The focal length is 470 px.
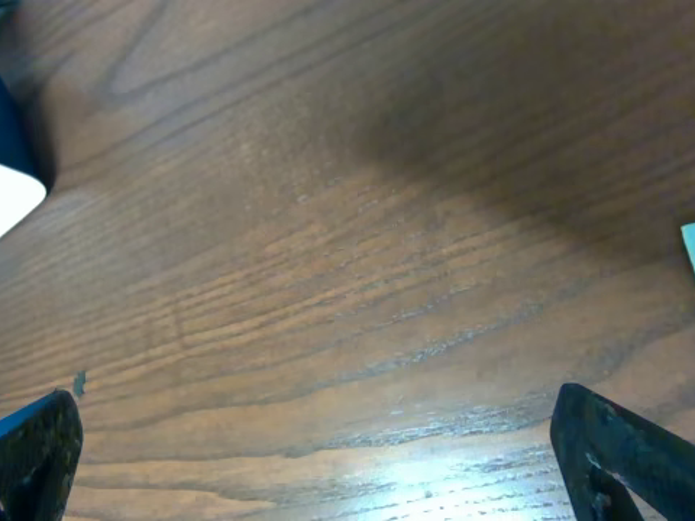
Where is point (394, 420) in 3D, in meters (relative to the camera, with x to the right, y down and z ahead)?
(0.020, 0.068, 0.203)

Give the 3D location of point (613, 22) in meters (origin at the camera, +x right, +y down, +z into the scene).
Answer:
(0.099, -0.089, 0.183)

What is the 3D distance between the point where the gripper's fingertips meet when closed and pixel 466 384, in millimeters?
116

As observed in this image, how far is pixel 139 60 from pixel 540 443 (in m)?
0.282

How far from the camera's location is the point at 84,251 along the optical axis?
272 mm

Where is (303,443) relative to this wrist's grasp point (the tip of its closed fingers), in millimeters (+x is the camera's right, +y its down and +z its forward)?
(-12, 51, 123)

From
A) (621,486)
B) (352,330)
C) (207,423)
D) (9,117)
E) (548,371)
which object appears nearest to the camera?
(621,486)

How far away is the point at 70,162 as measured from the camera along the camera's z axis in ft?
0.920

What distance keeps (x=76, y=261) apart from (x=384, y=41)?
0.711 feet

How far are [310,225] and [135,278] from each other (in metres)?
0.112

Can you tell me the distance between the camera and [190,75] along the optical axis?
25.1cm

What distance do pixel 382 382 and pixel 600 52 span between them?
155mm

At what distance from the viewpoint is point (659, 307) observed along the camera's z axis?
0.174 meters

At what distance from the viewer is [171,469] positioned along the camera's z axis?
242 millimetres

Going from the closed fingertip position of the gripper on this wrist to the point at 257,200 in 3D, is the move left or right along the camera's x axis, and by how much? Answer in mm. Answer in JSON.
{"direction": "left", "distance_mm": 37}

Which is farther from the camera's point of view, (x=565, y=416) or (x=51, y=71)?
(x=51, y=71)

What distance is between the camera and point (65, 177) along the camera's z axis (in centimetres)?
28.1

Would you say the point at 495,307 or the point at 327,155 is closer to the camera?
the point at 495,307

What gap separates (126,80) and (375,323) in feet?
0.673

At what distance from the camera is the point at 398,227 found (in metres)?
0.207

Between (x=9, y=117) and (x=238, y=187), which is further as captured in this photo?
(x=9, y=117)

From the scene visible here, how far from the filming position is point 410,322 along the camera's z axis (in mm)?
204

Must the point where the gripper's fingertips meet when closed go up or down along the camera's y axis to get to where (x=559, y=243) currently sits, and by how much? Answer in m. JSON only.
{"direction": "up", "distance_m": 0.041}

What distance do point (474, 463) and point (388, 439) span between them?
3.5 cm

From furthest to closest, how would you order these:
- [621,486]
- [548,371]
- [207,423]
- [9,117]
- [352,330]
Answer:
[9,117] → [207,423] → [352,330] → [548,371] → [621,486]

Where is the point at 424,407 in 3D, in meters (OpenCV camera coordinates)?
(0.032, 0.061, 0.200)

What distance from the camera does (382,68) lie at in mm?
213
